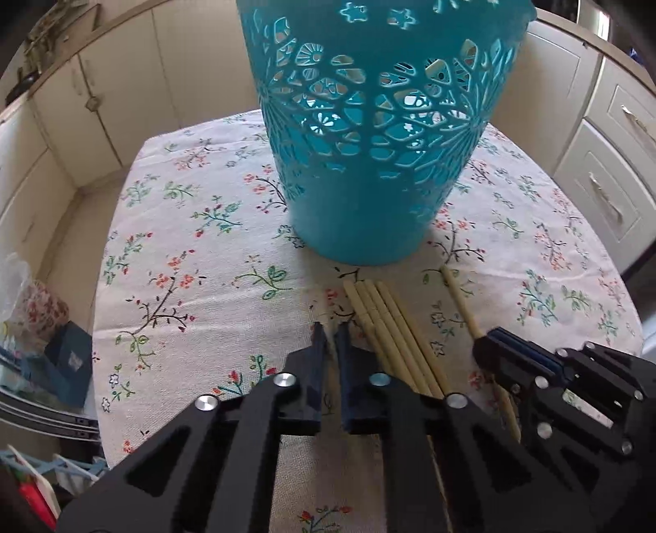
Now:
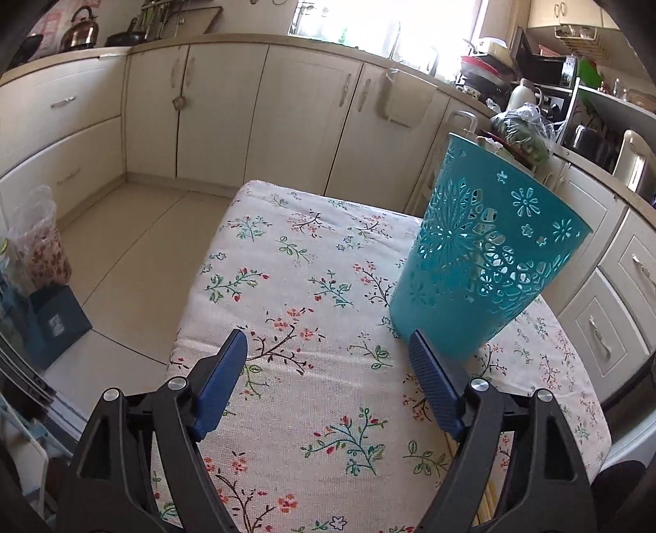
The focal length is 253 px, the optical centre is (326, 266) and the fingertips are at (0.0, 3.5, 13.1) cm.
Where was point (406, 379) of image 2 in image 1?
[314, 302]
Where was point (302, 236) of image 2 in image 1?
[189, 172]
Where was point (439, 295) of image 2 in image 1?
[300, 178]
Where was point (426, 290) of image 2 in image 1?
[288, 177]
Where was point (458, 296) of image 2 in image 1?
[318, 169]
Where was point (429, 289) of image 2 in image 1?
[289, 174]
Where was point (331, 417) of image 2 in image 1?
[219, 375]
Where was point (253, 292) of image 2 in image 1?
[139, 257]
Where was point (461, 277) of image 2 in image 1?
[305, 140]
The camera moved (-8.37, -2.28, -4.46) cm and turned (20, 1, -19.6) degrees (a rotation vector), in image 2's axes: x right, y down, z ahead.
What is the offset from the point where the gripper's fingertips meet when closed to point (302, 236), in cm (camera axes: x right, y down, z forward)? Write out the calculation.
Same point in image 1: (189, 172)
Lens distortion: too large to triangulate
Depth by eye ≈ 27.1 cm
Right of the camera = (x - centre x) · depth / focal length = (302 - 326) · 27.1 / 253 = -2.6 cm
Down from the camera = (y - centre y) · depth / focal length = (236 - 266) · 27.1 / 253 = -3.2 cm
From the fingertips = (right, down, depth) - fingertips = (-2.6, -3.2, 27.1) - (0.0, 3.5, 13.1) = (-2.6, -6.7, 14.0) cm
Is that point where the fingertips would close? no
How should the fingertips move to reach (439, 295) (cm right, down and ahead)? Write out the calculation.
Same point in image 1: (300, 178)
Lens distortion: small
With the camera's turn undone = (300, 178) rotated by (-20, -1, 19.6) degrees = (312, 264)
Disparity in x = 312 - 439 = -127 px
Pixels from centre = 312 - 326 = -14 px
Depth = (focal length · move right - pixels from centre · move ahead) / disparity = (253 · (-8.37) - (-14) · (-4.46)) / (-127) = (-2117.61 - 62.44) / (-127) = -2180.05 / (-127) = 17.2 cm
Right of the camera ≈ 8.3 cm
Down from the camera ≈ 2.1 cm
From the fingertips = (right, down, depth) - fingertips = (8.3, 2.1, 17.2) - (0.0, 3.5, 13.1) = (8.3, -1.4, 4.1) cm
Is that point where the fingertips would close? no
